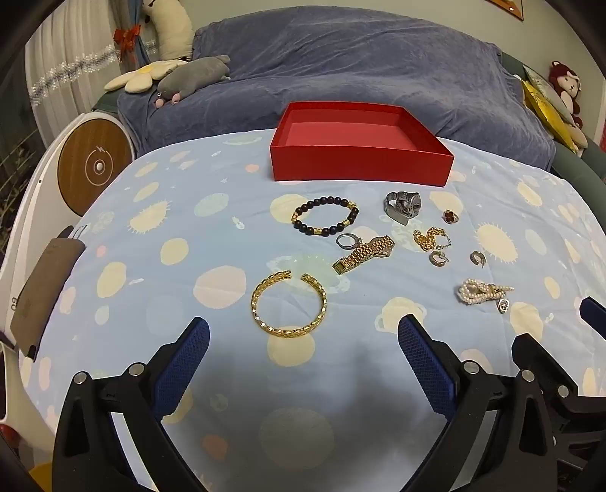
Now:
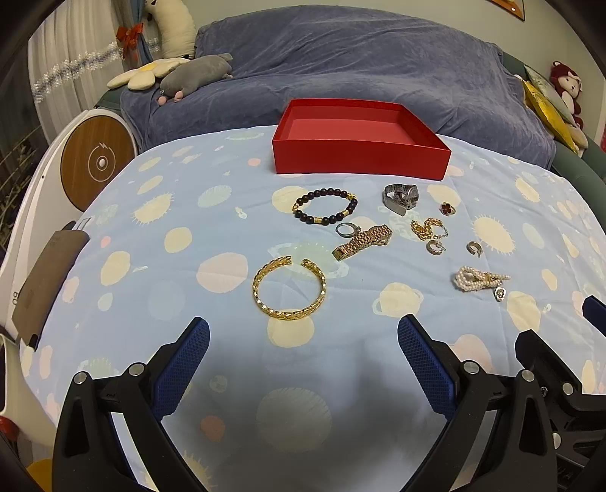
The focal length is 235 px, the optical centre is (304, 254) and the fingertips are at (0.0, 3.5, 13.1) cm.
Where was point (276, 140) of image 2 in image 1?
[274, 146]
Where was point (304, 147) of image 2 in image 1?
[303, 152]
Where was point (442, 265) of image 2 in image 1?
[445, 277]
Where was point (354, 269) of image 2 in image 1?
[356, 283]
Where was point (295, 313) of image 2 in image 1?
[295, 331]
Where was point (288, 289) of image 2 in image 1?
[288, 305]
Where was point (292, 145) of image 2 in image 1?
[291, 151]
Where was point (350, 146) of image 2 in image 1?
[351, 152]
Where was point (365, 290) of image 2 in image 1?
[367, 305]
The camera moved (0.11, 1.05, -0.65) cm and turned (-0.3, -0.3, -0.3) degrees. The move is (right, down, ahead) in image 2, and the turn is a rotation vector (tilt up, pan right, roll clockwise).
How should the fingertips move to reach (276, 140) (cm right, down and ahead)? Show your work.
Same point in image 1: (274, 146)
Lens distortion: small
With the camera's turn undone = (274, 146) rotated by (0.3, 0.3, 0.3) degrees = (276, 144)
Shift in y = 144 − 140 = 4 px, too small to triangulate
Depth ≈ 26.7 cm
Right of the camera ≈ -3.5 cm
Down from the camera ≈ -14.2 cm
From the fingertips = (right, down, depth) − fingertips = (-3.5, -14.2, 26.7) − (0.0, 3.5, 13.1) = (-3.5, -17.7, 13.6) cm
Would closing now pinch that exact spot? no
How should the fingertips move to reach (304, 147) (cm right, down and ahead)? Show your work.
Same point in image 1: (303, 152)
Lens distortion: small
With the camera's turn undone = (303, 152) rotated by (0.3, 0.3, 0.3) degrees = (305, 151)
Shift in y = 151 − 147 = 4 px, too small to triangulate
Depth ≈ 27.3 cm
Right of the camera ≈ 0.0 cm
Down from the camera ≈ -13.5 cm
From the fingertips = (right, down, depth) − fingertips = (0.0, -13.5, 27.3) − (0.0, 3.5, 13.1) = (0.0, -17.0, 14.2) cm
Would closing now pinch that exact spot? no
